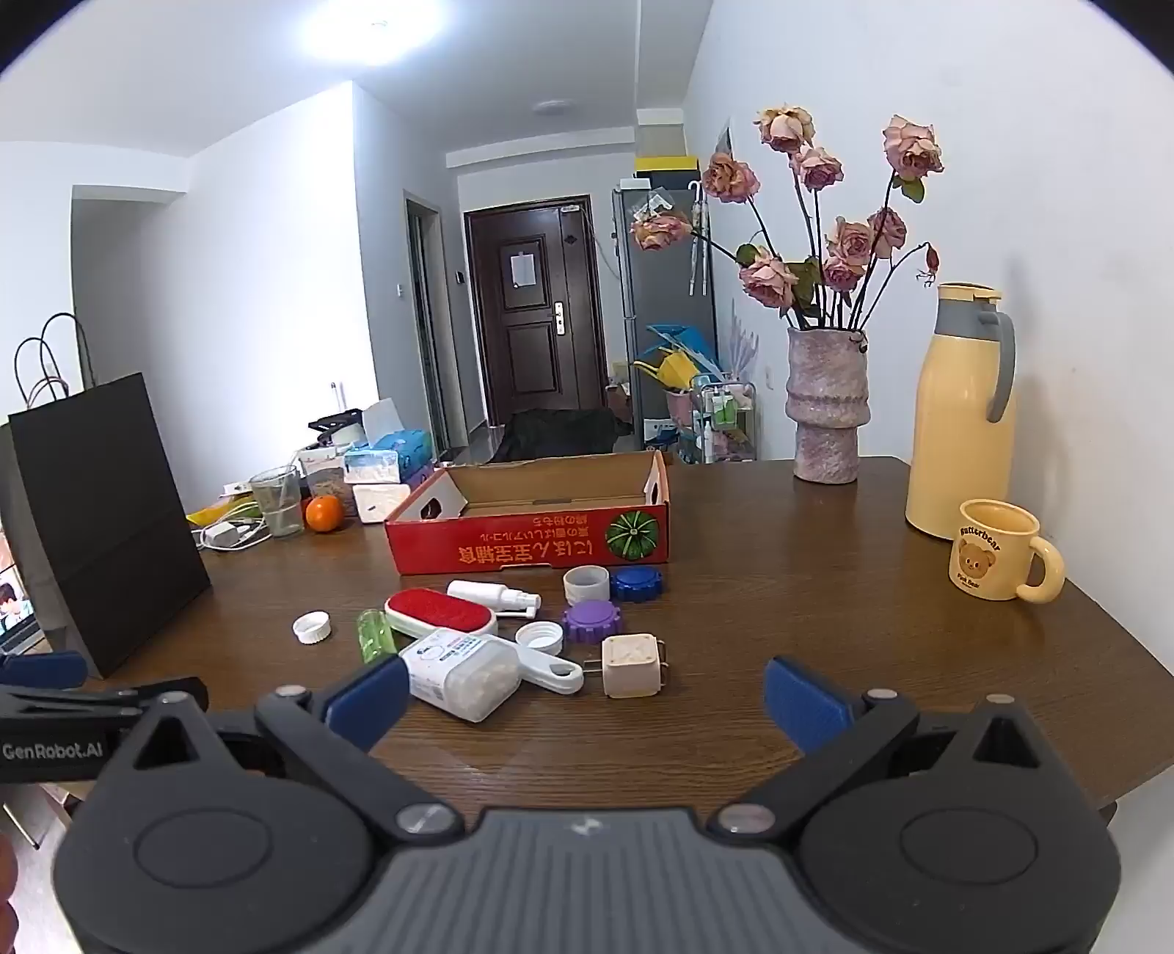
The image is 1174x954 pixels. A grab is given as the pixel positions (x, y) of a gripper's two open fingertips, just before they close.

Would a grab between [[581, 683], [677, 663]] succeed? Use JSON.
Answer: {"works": true}

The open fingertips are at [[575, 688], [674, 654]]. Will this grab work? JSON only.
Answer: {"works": true}

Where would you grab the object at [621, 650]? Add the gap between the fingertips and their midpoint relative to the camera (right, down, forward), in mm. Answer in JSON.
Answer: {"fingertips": [[592, 677], [671, 672]], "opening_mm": 62, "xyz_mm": [33, 114, 417]}

